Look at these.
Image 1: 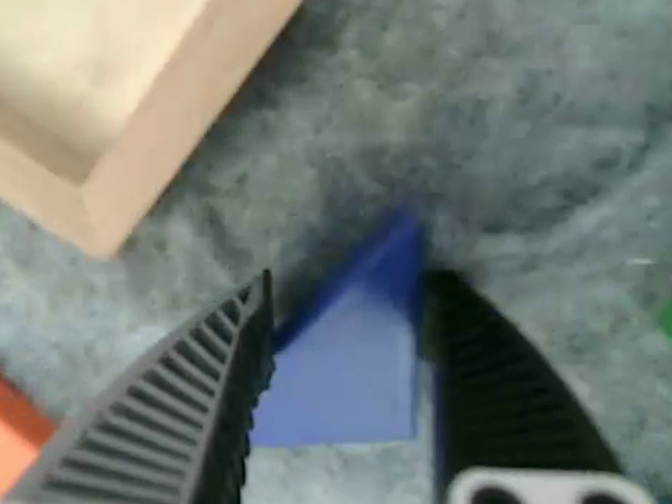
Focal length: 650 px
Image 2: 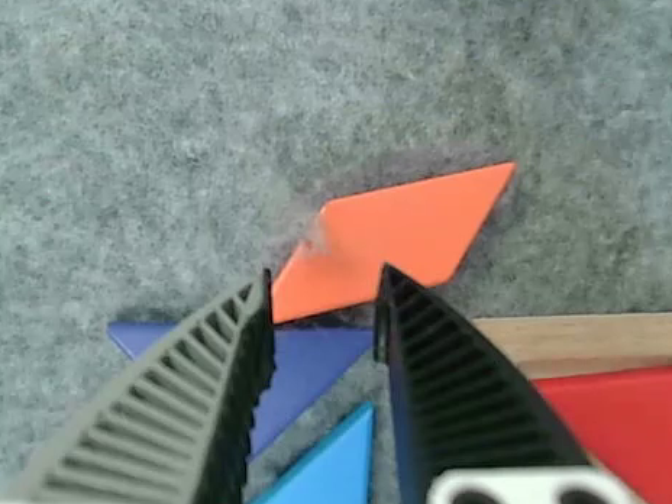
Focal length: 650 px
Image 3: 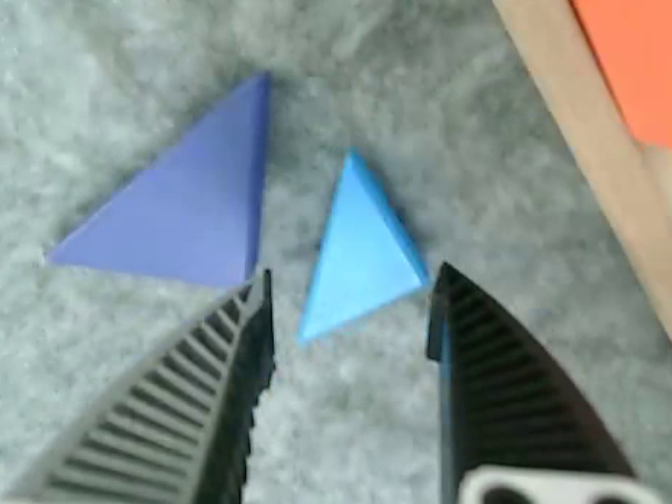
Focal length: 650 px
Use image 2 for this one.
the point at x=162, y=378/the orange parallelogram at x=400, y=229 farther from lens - The orange parallelogram at x=400, y=229
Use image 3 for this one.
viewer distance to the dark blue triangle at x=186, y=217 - 0.136 metres
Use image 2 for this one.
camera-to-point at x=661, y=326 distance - 0.167 metres
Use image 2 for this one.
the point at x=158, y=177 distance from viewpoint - 0.159 metres
